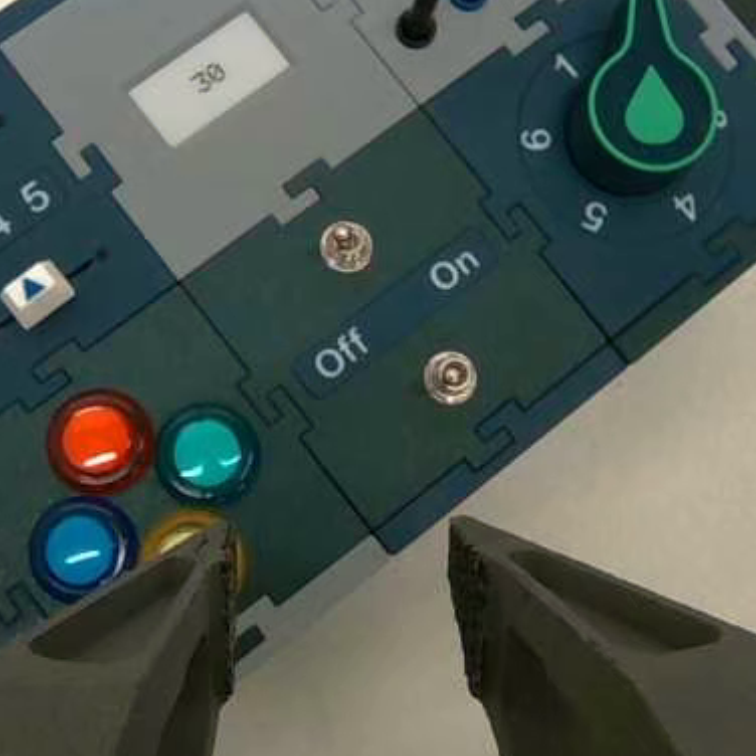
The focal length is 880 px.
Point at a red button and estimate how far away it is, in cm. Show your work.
Location: (103, 431)
Endpoints: (49, 441), (149, 441)
Size in the image = 149 - 49 = 100 px
True size ~ 3.1 cm
Distance from the camera = focal length * true size / size in the image = 880 * 3.1 / 100 = 27.3 cm
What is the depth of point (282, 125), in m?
0.28
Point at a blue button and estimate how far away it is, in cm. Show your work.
Location: (85, 531)
Endpoints: (35, 571), (125, 517)
Size in the image = sqrt((125 - 35)**2 + (571 - 517)**2) = 105 px
True size ~ 3.1 cm
Distance from the camera = focal length * true size / size in the image = 880 * 3.1 / 105 = 26.0 cm
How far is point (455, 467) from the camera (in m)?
0.27
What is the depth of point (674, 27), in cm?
29.1
